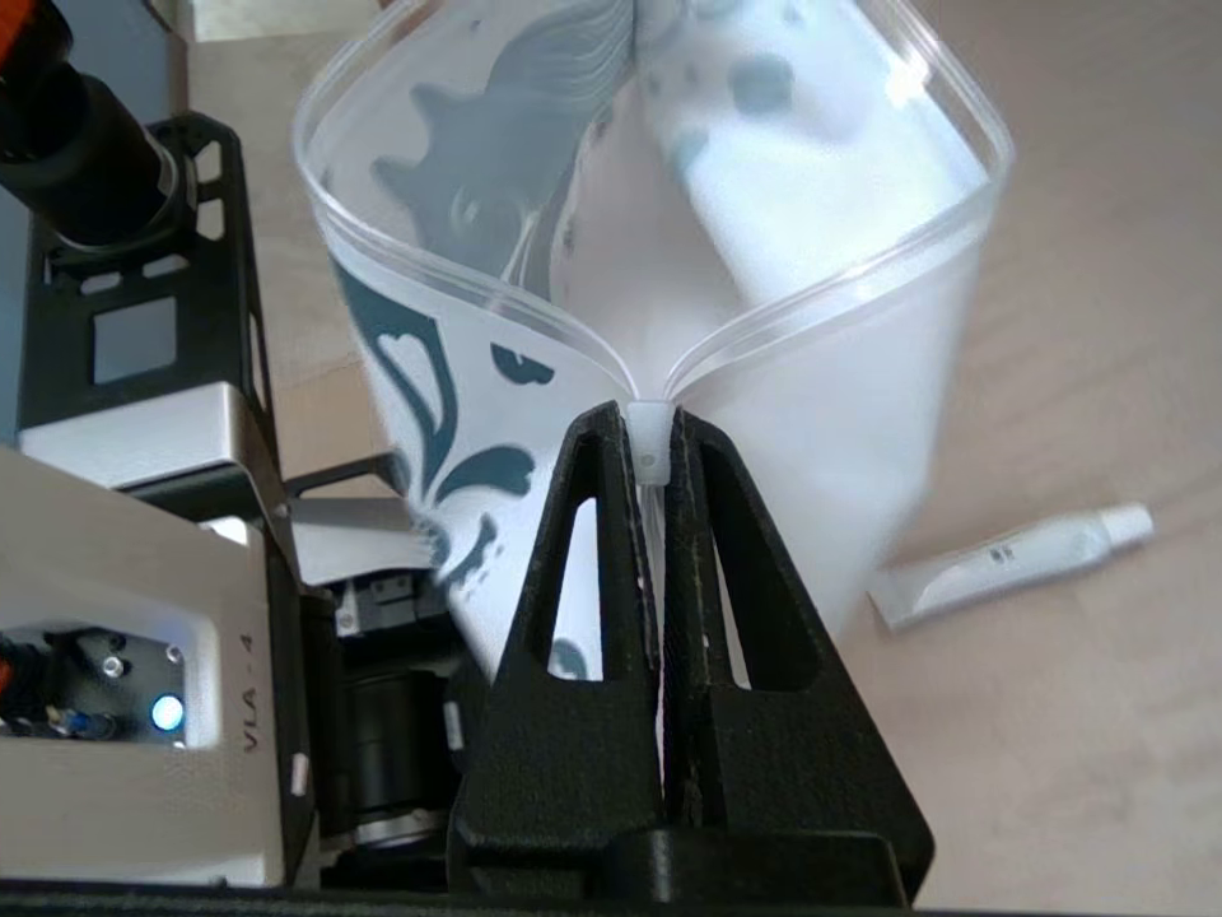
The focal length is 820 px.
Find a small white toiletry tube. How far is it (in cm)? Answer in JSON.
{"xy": [1011, 563], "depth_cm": 21.6}
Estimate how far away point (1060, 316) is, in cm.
24.6
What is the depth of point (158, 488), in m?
0.479
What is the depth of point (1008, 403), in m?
0.239
